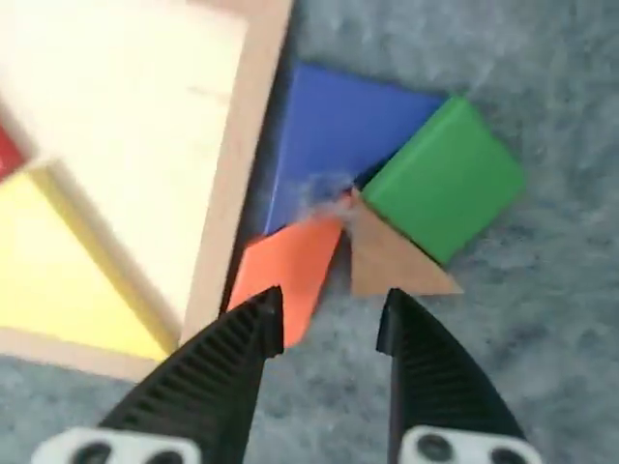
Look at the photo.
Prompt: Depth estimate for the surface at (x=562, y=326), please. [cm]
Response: 15 cm

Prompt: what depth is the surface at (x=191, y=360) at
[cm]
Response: 9 cm

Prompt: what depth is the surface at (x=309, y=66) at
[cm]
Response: 11 cm

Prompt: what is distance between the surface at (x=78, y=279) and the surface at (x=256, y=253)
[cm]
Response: 5 cm

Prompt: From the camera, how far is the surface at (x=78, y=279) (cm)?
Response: 13 cm

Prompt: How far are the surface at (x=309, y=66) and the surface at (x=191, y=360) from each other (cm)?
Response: 8 cm

